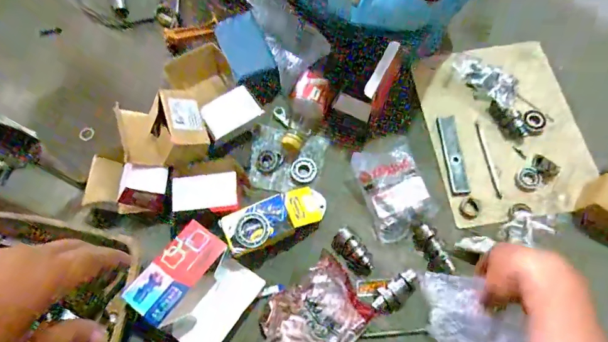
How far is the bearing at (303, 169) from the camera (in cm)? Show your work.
Opposite edges: (289, 171), (317, 171)
True span ≈ 4.4 cm
Apparent span = 317 - 289 = 28 px
Focal length ≈ 390 px
Depth = focal length × true span / apparent span = 390 × 4.4 / 28 = 61.3 cm
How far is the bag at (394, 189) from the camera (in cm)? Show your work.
Opposite edges: (368, 143), (408, 234)
True span ≈ 14.3 cm
Apparent span = √((408 - 368)² + (234 - 143)²) = 99 px
Depth = focal length × true span / apparent span = 390 × 14.3 / 99 = 56.3 cm
